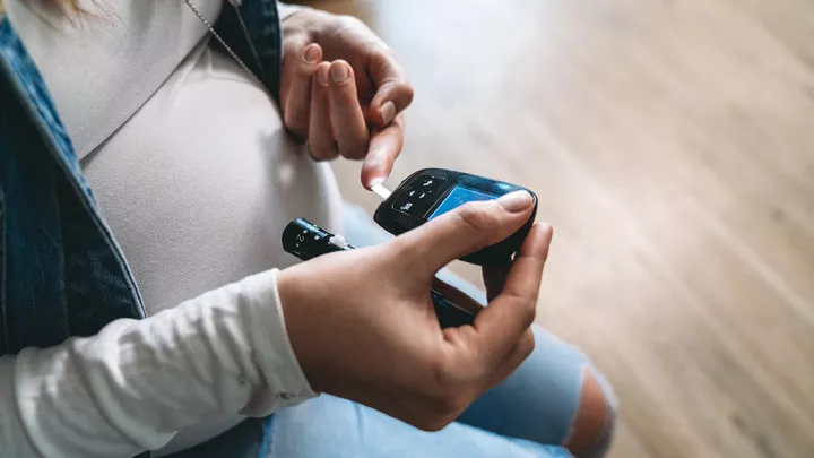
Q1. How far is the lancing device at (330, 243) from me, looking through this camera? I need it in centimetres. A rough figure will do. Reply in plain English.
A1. In camera coordinates, the lancing device at (330, 243) has a depth of 45 cm.

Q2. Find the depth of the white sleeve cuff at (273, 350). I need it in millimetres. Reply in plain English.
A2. Along the camera's viewing axis, the white sleeve cuff at (273, 350) is 388 mm out.

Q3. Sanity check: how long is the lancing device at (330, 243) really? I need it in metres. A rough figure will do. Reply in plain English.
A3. The physical length of the lancing device at (330, 243) comes to roughly 0.11 m.

